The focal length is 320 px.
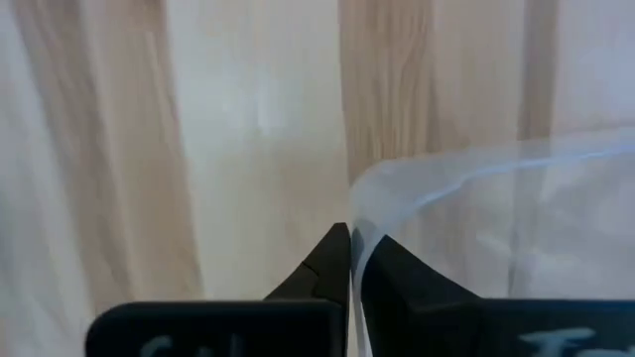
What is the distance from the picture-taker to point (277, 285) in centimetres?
20.1

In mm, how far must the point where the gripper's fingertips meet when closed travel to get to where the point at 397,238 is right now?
90

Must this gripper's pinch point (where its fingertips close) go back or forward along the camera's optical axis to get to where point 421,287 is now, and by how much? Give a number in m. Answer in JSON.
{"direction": "back", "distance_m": 0.046}

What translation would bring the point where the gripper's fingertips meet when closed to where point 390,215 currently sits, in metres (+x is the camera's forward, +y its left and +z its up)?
(0.079, -0.031, -0.001)

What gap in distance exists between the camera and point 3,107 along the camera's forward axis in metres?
0.186

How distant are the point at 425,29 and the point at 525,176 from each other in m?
0.099

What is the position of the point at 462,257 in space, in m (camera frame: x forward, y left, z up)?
(0.191, -0.085, -0.045)

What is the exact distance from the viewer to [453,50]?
6.65 inches

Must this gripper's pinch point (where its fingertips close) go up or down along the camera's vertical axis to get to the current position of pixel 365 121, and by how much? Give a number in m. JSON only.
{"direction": "up", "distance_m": 0.052}

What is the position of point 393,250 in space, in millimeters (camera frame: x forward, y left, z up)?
(82, -19, -18)

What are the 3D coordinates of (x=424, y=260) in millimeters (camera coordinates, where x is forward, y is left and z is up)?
(192, -62, -47)

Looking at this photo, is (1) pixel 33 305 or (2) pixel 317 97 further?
(1) pixel 33 305

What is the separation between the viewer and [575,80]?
0.168 meters

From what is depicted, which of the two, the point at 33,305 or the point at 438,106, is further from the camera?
the point at 33,305

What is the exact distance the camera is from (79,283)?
0.676ft

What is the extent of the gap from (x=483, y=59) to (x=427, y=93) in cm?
3.4

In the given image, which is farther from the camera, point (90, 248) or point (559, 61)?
point (90, 248)

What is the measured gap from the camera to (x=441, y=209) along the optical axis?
186 millimetres

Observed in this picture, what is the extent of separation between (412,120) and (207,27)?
122 mm

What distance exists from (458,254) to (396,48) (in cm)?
12.4

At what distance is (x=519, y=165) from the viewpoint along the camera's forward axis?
7.05 inches

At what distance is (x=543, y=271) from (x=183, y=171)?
223 millimetres

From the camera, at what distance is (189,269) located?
201mm

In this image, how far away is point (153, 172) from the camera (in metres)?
0.189

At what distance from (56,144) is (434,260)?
235 mm
